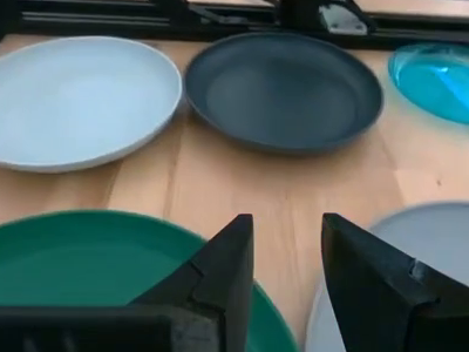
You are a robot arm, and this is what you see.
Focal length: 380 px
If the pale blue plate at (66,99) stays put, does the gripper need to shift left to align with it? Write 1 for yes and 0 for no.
1
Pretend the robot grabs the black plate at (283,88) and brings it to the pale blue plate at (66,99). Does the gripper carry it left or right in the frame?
left
